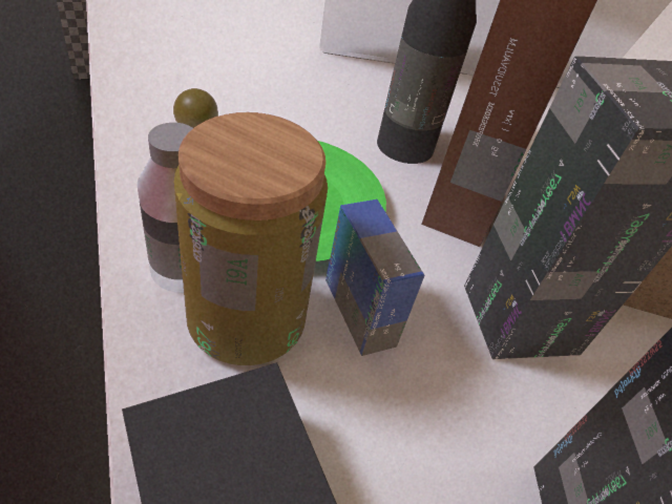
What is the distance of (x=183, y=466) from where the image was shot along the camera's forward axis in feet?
0.90

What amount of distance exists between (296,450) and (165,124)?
8.38 inches

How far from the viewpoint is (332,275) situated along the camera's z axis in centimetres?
42.7

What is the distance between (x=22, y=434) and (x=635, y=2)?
1052 millimetres

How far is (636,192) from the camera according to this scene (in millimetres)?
302

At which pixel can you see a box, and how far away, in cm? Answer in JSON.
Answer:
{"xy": [602, 201], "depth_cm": 30.3}

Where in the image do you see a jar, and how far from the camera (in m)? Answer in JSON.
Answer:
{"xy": [249, 233], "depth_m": 0.285}

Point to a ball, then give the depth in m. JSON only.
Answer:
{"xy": [194, 107], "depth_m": 0.518}

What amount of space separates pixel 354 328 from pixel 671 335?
20.4 centimetres

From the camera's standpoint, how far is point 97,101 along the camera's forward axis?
0.56 metres

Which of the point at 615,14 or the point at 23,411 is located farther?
the point at 23,411

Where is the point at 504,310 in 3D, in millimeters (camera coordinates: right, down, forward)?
(117, 41, 396)

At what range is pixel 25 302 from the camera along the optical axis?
108.9cm

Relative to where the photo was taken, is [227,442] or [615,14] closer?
[227,442]

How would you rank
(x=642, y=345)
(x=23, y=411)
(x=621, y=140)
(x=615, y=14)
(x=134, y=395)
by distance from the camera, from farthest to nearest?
1. (x=23, y=411)
2. (x=615, y=14)
3. (x=642, y=345)
4. (x=134, y=395)
5. (x=621, y=140)

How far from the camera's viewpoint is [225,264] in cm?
30.2

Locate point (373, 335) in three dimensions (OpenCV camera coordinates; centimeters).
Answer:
(2.5, 5.7, 38.4)

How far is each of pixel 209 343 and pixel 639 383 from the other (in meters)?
0.25

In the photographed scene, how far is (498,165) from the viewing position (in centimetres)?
43.6

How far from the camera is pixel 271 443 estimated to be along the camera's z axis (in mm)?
290
